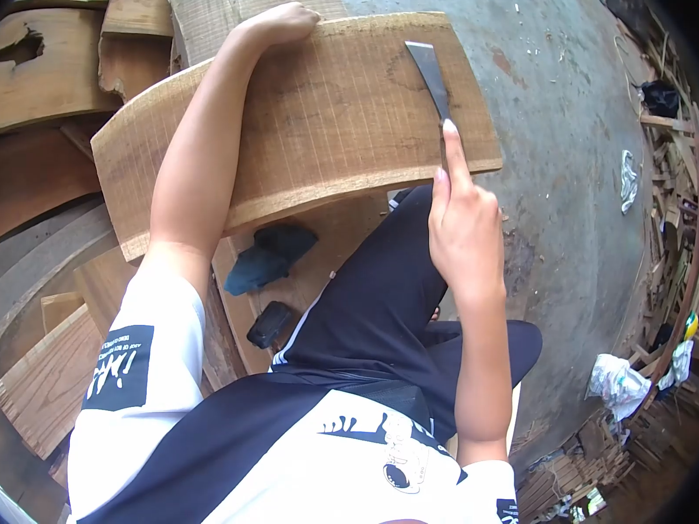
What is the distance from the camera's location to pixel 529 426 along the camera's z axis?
4.737 ft

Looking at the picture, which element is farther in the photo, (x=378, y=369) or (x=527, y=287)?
(x=527, y=287)

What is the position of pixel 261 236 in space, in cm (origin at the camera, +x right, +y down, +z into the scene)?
(-14.9, -4.5, 44.1)

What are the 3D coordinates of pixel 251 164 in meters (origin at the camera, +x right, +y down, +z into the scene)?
(-0.106, -0.107, 0.268)

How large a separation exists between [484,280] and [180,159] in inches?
11.51

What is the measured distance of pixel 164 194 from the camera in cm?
19.9

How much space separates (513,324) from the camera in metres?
0.496

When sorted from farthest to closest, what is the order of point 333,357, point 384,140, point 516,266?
point 516,266, point 333,357, point 384,140

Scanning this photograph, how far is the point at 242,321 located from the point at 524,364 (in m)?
0.686

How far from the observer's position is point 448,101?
10.81 inches

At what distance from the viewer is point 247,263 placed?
1.387ft

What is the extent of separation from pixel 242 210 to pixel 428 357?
15.57 inches

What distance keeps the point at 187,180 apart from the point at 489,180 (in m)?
0.917

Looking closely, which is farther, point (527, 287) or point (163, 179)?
point (527, 287)

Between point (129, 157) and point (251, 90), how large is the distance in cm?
17.5

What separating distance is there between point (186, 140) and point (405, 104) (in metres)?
0.236

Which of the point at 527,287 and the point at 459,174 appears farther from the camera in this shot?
the point at 527,287

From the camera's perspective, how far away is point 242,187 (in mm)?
275

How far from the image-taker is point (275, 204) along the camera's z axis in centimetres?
28.7

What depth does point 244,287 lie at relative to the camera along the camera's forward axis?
44.6cm

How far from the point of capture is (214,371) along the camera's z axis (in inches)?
22.58

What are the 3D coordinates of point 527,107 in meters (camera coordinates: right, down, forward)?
(0.697, -0.593, 0.745)

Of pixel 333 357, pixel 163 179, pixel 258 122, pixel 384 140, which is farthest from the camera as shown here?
pixel 333 357
